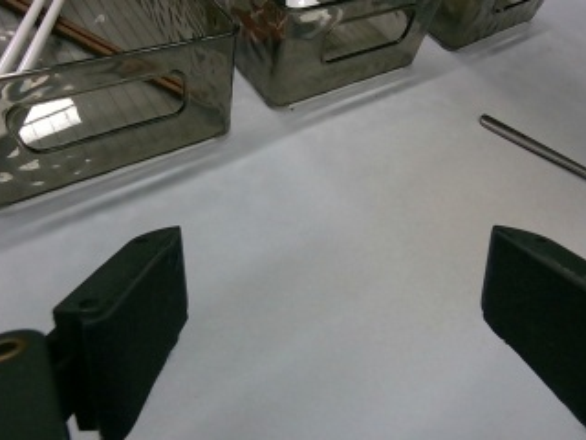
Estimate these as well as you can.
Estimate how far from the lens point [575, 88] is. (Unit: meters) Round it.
Maybe 0.37 m.
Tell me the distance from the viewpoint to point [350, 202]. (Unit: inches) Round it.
Somewhere near 10 in.
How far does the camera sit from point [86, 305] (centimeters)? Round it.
Roughly 7 cm.
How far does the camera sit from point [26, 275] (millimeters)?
Maybe 200 mm.
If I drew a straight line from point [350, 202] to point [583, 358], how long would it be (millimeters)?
Best guess: 190 mm.
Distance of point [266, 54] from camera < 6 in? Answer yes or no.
no
